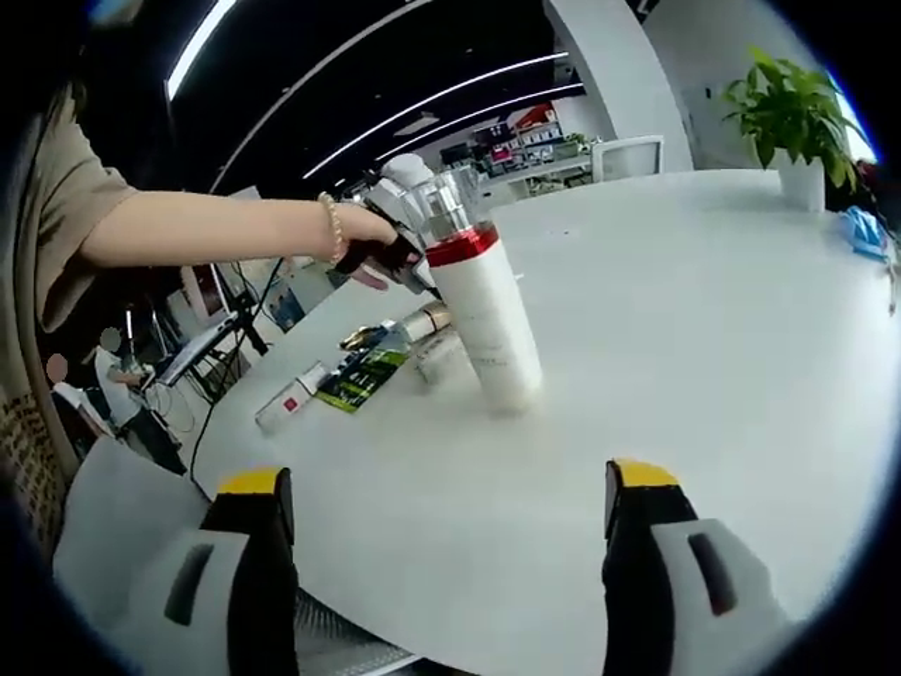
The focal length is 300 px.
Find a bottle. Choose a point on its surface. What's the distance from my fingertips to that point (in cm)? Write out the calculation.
Where the fingertips would meet: at (472, 458), depth ≈ 12.8 cm
Bottle: at (476, 285), depth ≈ 15.8 cm
Ahead = object depth − fingertip depth = 15.8 − 12.8 = 3.0 cm
Right of the fingertips ≈ 0.4 cm
Down from the fingertips ≈ -8.4 cm
Distance = √(ahead² + right² + down²) = √(3.0² + 0.4² + (-8.4)²) = 8.9 cm
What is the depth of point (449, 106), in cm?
428.7
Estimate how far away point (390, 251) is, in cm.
30.0
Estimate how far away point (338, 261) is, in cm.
27.4
